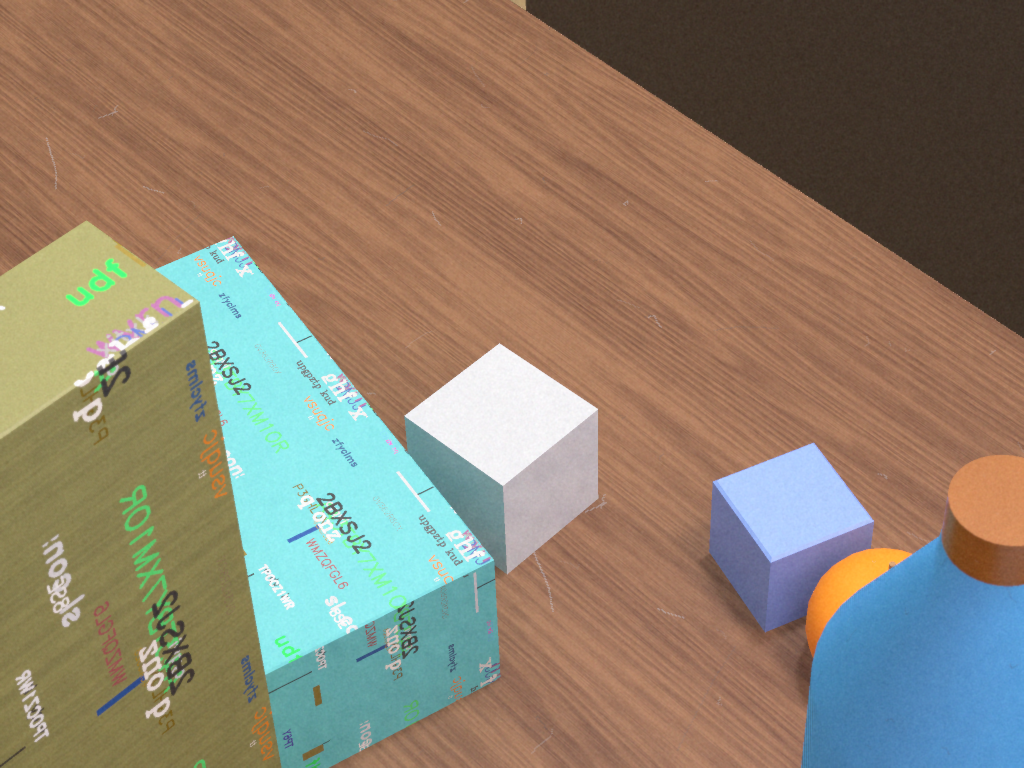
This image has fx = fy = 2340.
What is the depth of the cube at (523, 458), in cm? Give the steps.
Real size: about 7.8 cm
Edges: (459, 374), (571, 520)
Size in the image = sqrt((571 - 459)^2 + (520 - 374)^2) = 184 px
Depth = focal length * real size / size in the image = 2340 * 7.8 / 184 = 99.2 cm
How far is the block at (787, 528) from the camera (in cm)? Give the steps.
Real size: about 6.3 cm
Edges: (724, 572), (847, 487)
Size in the image = sqrt((847 - 724)^2 + (572 - 487)^2) = 150 px
Depth = focal length * real size / size in the image = 2340 * 6.3 / 150 = 98.3 cm
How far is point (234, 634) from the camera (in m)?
0.768
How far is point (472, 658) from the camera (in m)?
0.914
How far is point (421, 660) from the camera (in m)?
0.896
